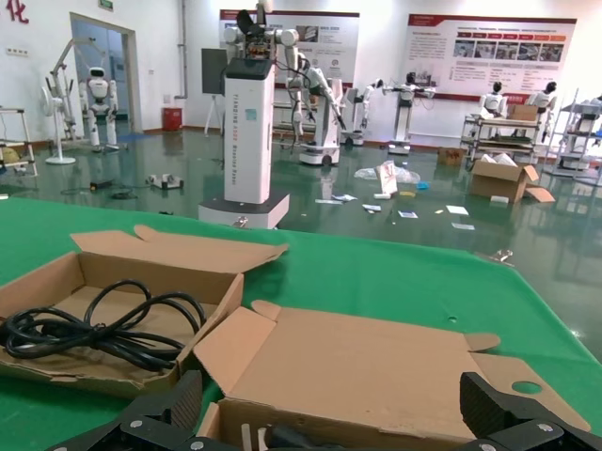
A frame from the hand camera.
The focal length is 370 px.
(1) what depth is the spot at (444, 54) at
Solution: Depth: 20.3 feet.
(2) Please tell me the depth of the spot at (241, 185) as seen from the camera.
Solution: Estimated at 8.7 feet.
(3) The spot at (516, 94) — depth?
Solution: The spot at (516, 94) sits about 20.2 feet away.
